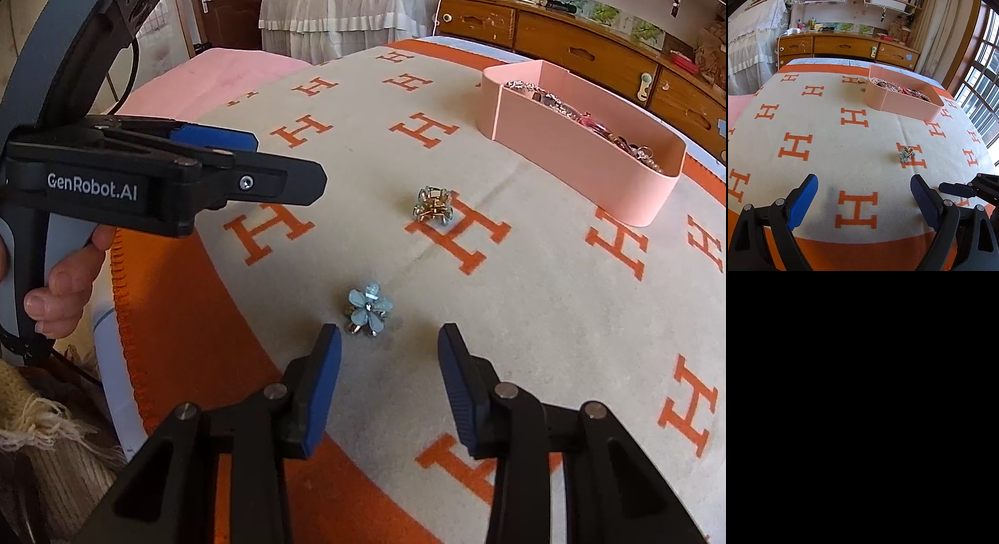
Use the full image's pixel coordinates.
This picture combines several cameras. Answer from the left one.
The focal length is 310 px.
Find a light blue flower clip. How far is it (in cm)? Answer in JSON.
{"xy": [368, 311], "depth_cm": 12.6}
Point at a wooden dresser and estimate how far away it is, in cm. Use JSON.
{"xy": [590, 40], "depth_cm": 61.0}
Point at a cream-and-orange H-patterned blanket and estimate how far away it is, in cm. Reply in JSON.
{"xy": [540, 317], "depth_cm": 13.1}
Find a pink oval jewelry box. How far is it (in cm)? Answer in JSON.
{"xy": [580, 146], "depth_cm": 16.7}
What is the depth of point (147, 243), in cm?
17.5
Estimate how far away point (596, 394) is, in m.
0.104
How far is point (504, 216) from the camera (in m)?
0.173
